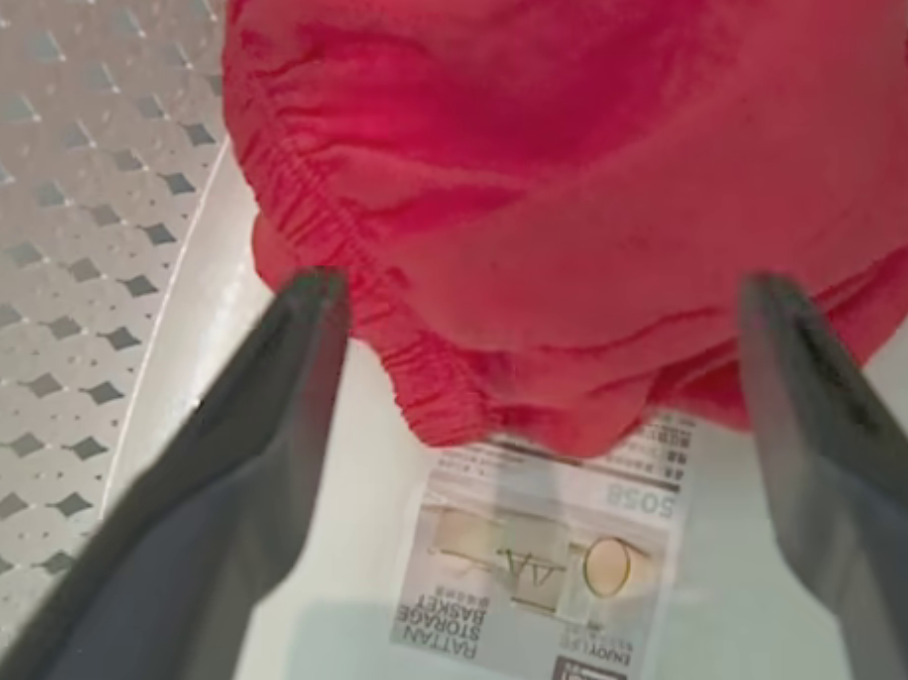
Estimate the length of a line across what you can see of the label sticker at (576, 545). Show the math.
True size ≈ 5.9 cm
Opposite edges: (420, 501), (670, 572)
Size in pixels = √((670 − 420)² + (572 − 501)²) = 260 px
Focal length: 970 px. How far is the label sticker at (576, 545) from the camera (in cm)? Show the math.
Distance = focal length × true size / size in pixels = 970 × 5.9 / 260 = 22.0 cm
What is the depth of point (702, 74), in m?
0.140
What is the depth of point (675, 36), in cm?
14.1
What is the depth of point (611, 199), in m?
0.144
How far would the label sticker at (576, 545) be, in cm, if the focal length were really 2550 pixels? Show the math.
Distance = focal length × true size / size in pixels = 2550 × 5.9 / 260 = 57.9 cm
